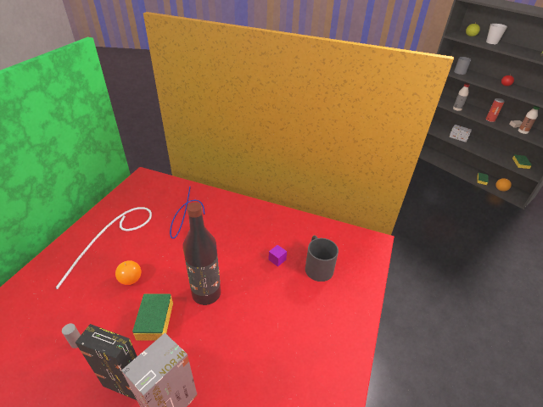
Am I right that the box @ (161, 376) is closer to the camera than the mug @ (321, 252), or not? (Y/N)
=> Y
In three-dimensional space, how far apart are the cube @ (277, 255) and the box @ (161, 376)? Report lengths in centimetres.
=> About 47.1 cm
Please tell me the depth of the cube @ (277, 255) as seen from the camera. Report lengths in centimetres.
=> About 101.0 cm
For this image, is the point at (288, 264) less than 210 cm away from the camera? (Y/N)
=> Y
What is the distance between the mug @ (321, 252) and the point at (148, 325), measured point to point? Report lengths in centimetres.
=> About 48.8 cm
